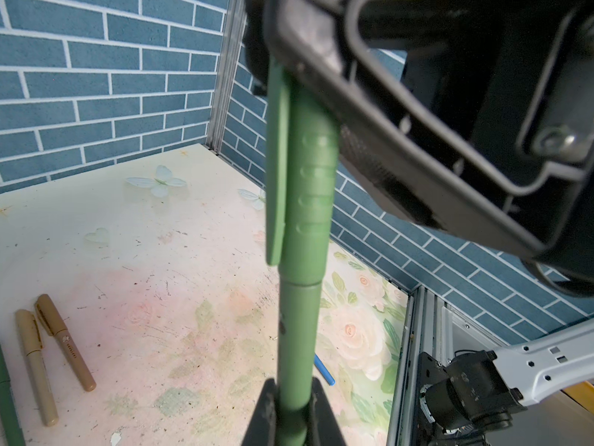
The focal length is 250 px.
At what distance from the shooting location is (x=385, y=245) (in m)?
0.696

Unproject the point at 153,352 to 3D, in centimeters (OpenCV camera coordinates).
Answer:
(-19.5, 16.4, 32.3)

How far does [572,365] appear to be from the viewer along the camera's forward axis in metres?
0.294

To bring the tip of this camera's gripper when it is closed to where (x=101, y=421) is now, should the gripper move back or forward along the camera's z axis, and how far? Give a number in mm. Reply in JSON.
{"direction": "forward", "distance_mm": 166}

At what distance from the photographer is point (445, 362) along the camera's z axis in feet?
1.719

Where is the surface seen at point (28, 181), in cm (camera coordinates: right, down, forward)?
(-46.6, -6.7, 42.5)

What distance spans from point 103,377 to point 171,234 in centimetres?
24.1

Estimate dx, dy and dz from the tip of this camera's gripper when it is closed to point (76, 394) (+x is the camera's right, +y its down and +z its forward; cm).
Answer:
(-24.8, 12.3, 17.3)

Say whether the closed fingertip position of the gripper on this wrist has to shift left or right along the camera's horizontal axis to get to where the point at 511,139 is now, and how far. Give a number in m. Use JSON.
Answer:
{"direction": "right", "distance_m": 0.058}

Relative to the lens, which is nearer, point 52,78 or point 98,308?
point 98,308

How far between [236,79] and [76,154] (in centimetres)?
41.1

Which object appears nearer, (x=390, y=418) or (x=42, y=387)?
(x=42, y=387)

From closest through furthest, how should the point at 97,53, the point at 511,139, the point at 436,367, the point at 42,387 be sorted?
the point at 511,139
the point at 42,387
the point at 97,53
the point at 436,367

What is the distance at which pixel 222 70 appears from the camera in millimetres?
678

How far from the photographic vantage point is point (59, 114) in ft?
1.379

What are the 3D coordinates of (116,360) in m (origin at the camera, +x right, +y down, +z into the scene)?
(-0.231, 0.163, 0.299)

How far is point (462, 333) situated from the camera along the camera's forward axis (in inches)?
24.22

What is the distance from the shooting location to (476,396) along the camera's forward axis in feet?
1.099

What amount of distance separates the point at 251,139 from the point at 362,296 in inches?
20.11

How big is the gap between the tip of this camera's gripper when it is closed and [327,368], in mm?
365

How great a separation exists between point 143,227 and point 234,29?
489mm

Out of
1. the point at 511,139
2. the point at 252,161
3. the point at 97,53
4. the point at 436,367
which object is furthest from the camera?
the point at 252,161

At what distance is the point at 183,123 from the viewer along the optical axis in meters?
0.667

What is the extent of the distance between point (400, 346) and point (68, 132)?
2.408ft

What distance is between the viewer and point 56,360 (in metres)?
0.277

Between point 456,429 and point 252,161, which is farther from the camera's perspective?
point 252,161

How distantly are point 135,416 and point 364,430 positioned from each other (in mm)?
317
